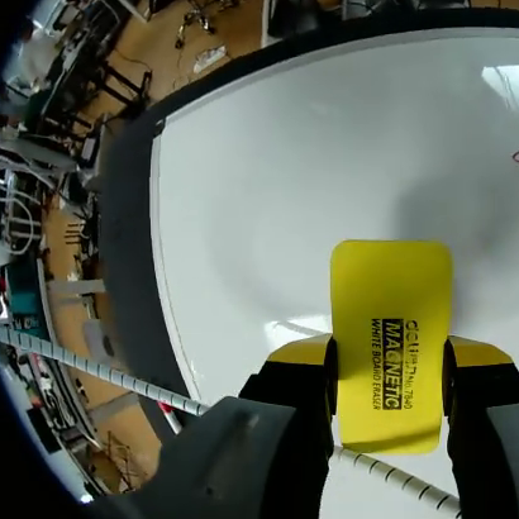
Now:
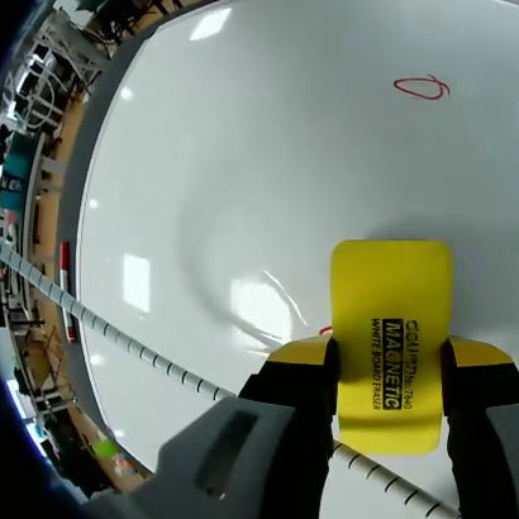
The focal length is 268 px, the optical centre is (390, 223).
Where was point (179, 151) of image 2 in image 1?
hidden
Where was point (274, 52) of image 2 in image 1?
[390, 140]
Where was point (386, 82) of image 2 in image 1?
[507, 158]
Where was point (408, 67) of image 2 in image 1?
[514, 139]
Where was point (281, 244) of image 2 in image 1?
[486, 306]
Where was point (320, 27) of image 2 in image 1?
[421, 105]
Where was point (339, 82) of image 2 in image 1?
[475, 166]
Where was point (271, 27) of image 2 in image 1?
[362, 107]
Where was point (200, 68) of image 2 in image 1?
[295, 167]
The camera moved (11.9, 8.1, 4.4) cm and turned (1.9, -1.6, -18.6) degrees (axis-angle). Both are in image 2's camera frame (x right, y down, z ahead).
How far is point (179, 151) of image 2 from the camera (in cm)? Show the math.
Same point in image 1: hidden, so can't triangulate
Depth by eye ≈ 15.5 cm
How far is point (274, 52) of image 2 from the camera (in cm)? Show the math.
Same point in image 1: (390, 140)
Lens distortion: too large to triangulate
Depth by eye ≈ 16.6 cm
